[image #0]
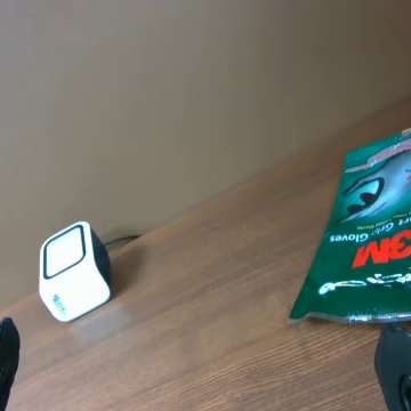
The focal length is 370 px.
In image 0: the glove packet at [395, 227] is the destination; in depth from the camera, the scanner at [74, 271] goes closer
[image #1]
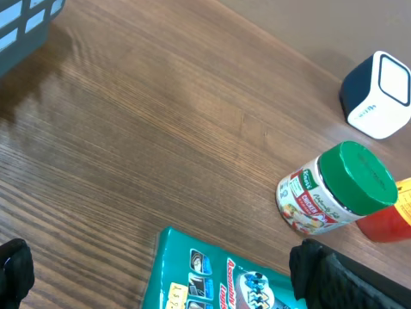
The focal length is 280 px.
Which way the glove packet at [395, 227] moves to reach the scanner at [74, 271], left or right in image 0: left.
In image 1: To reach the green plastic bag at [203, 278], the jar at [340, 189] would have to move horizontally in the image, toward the left.
